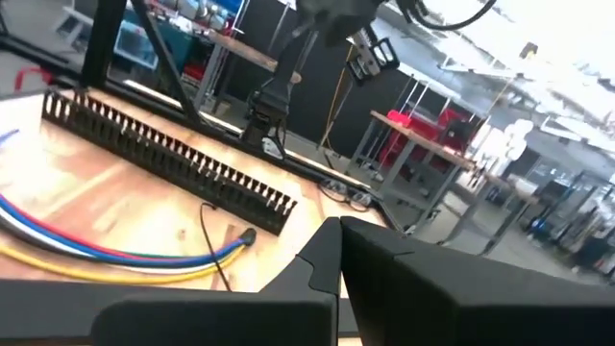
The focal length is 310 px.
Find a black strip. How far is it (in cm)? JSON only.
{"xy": [160, 154], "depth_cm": 45.7}
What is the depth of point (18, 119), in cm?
42.7
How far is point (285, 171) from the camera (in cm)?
75.5
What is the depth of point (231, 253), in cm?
38.6
